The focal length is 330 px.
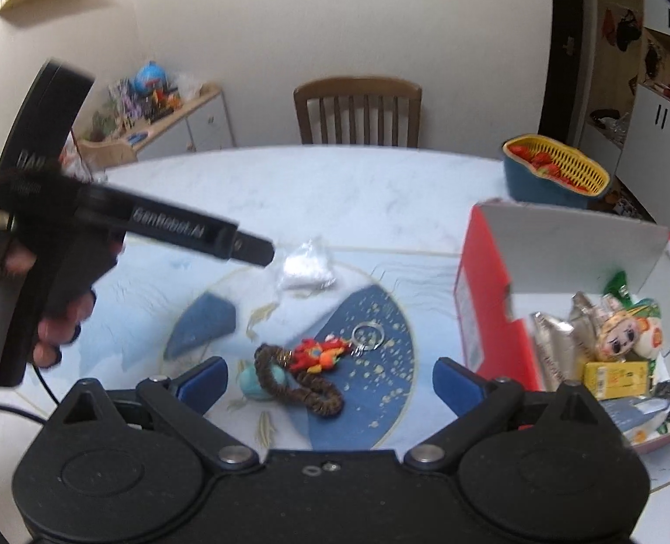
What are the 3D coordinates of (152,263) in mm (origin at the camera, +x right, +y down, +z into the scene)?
(-254, -15, 403)

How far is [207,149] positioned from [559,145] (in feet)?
3.650

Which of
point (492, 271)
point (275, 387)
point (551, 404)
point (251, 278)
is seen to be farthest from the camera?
point (251, 278)

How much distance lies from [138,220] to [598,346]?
0.349 metres

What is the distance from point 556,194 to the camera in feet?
1.171

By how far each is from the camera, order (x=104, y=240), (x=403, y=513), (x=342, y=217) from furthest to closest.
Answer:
1. (x=342, y=217)
2. (x=104, y=240)
3. (x=403, y=513)

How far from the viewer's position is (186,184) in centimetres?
55.6

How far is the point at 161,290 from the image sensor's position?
0.363 metres

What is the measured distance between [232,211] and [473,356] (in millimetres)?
385

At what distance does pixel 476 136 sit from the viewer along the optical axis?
114.2 centimetres

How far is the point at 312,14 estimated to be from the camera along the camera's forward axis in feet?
2.936

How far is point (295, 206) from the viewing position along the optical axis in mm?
463

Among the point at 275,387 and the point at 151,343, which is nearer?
the point at 275,387

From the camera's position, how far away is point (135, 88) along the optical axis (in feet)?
3.153

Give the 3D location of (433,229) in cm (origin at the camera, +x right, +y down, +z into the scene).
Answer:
(12.6, -5.5, 40.4)

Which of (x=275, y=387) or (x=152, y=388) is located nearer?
(x=152, y=388)

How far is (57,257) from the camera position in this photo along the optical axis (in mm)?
129

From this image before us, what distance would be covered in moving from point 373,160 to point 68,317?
20.35 inches

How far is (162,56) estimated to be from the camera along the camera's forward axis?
3.312 feet

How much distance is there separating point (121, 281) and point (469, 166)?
58.7 cm

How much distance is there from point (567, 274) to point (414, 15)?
106.5 cm

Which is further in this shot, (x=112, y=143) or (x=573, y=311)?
(x=112, y=143)

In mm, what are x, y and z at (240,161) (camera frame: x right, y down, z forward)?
(-186, -221, 602)
